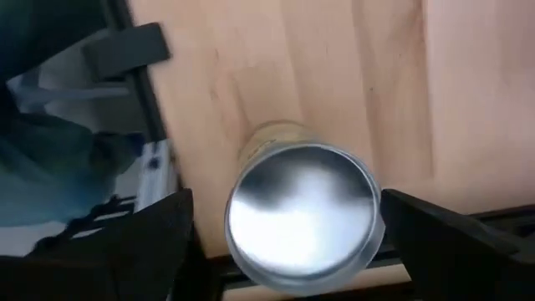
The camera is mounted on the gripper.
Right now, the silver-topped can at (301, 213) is 1.1 cm from the gripper tips.
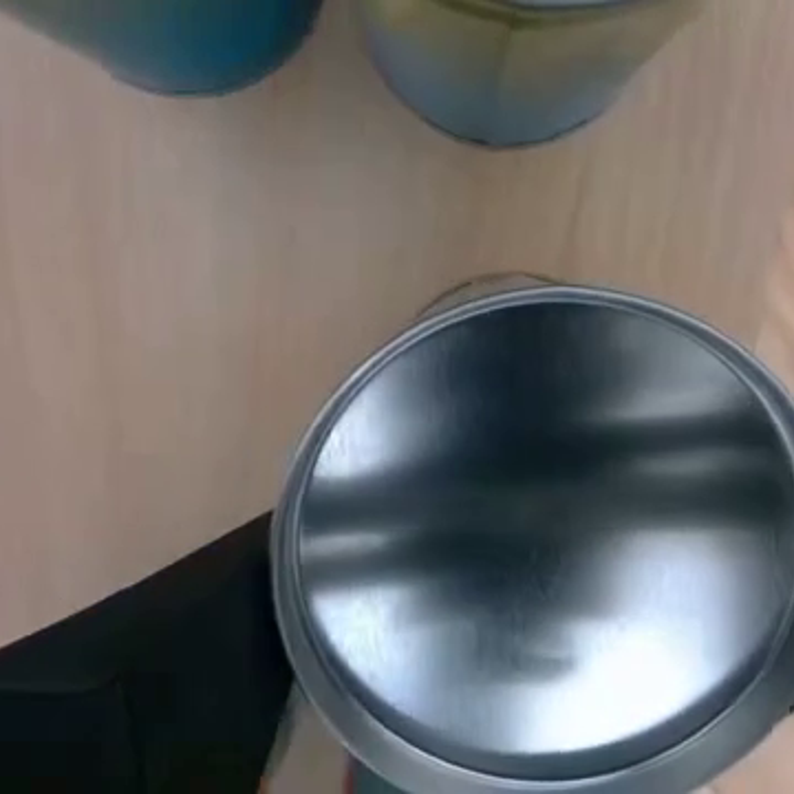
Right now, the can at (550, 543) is 2.6 cm from the gripper tips.
